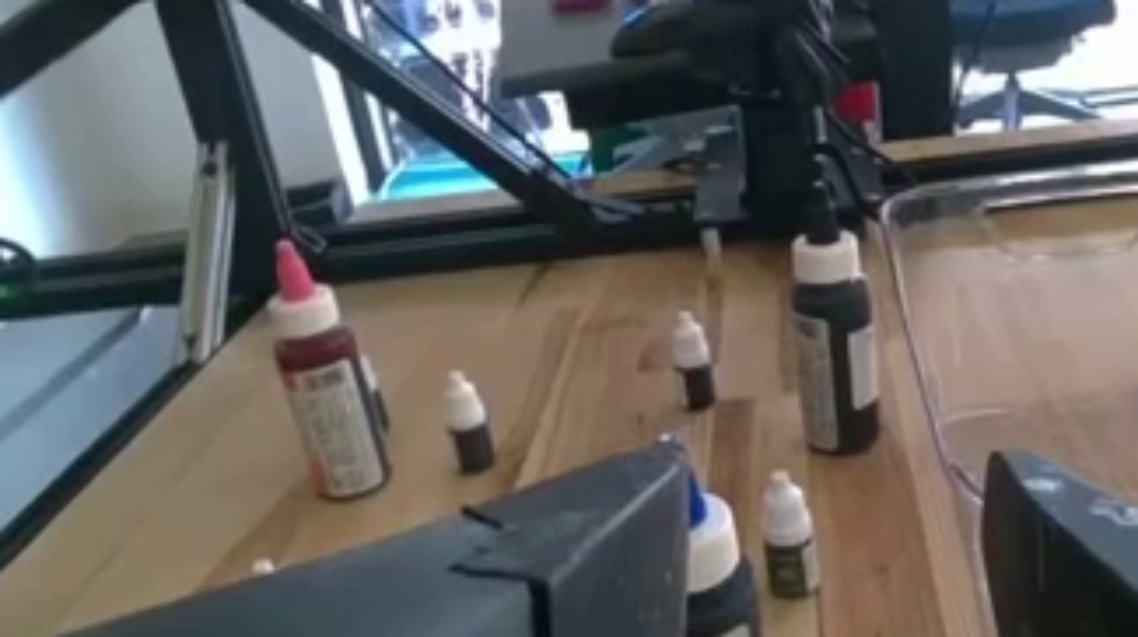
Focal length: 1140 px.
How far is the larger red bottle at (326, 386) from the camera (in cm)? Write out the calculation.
True span ≈ 11.9 cm
Edge pixels: (283, 241), (359, 496)
Apparent span = √((359 - 283)² + (496 - 241)²) = 266 px
Distance = focal length × true span / apparent span = 1140 × 11.9 / 266 = 51.0 cm
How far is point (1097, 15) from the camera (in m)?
2.98
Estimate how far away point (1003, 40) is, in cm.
303.0
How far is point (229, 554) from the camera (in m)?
0.49
